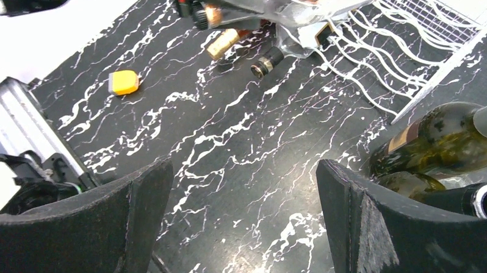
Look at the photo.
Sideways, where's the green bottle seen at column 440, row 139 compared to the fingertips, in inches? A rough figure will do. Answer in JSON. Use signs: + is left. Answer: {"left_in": -7}
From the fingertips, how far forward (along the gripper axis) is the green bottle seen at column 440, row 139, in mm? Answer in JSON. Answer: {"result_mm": 75}
